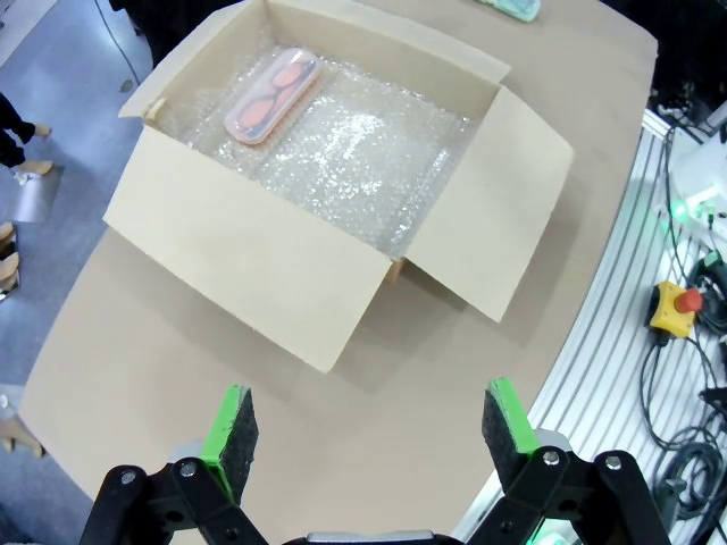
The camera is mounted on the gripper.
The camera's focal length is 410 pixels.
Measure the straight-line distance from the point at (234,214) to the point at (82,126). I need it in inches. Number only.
72.4

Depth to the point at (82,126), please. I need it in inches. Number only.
62.4

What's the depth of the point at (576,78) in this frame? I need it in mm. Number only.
552

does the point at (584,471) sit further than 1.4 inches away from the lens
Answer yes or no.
yes

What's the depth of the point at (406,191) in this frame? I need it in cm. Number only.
49.8

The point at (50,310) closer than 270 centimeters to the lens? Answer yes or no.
yes

